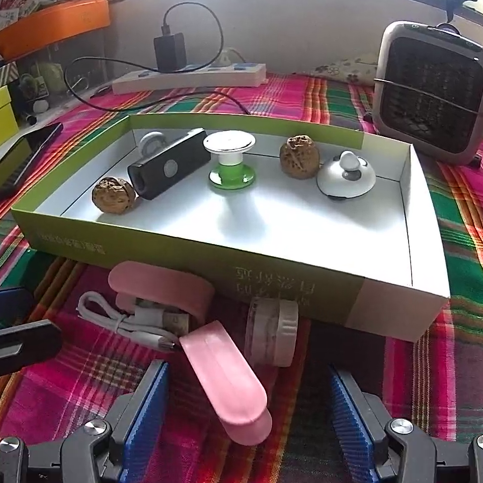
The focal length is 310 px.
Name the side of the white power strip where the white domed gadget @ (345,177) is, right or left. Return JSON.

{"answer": "right"}

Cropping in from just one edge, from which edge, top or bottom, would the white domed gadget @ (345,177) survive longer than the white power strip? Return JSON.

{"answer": "top"}

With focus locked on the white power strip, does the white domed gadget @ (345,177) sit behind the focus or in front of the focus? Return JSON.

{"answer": "in front of the focus"}

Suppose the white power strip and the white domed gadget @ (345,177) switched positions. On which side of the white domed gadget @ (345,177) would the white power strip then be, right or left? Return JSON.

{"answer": "right"}

